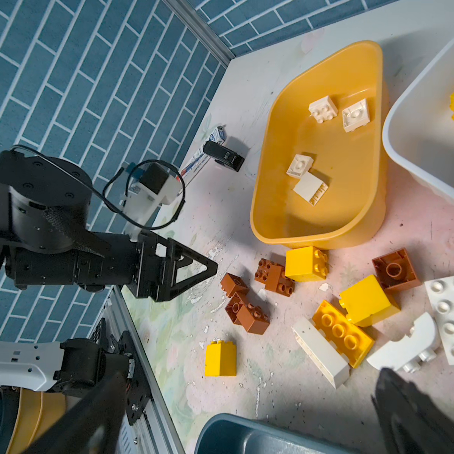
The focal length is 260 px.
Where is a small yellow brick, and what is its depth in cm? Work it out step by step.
Pixel: (220, 366)
Edge pixels: (206, 358), (236, 358)
Size in the image = 236 − 206 = 30 px
Real size ≈ 4.3 cm
Distance = focal length × real size / size in the image = 260 × 4.3 / 30 = 37.3 cm
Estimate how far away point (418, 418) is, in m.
0.07
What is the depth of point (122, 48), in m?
0.63
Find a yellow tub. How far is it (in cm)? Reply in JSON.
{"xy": [356, 63], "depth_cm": 33.4}
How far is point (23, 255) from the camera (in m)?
0.22
